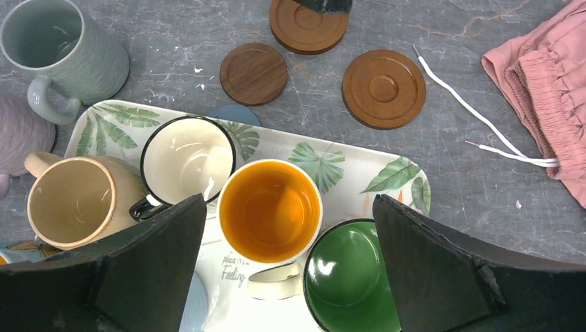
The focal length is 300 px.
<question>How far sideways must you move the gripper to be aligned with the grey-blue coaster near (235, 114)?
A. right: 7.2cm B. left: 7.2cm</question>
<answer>B.</answer>
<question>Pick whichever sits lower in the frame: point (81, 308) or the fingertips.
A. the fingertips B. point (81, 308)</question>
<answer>B.</answer>
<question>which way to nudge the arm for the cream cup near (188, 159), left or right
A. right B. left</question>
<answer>B.</answer>
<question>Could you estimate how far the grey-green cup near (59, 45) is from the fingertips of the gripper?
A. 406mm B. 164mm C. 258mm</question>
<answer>A.</answer>
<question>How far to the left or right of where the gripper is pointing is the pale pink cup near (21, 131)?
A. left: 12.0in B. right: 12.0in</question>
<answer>A.</answer>
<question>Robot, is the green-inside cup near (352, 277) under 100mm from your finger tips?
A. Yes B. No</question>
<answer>B.</answer>
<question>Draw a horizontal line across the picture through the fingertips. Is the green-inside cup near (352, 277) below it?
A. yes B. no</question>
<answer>A.</answer>
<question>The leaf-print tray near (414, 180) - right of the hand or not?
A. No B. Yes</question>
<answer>B.</answer>
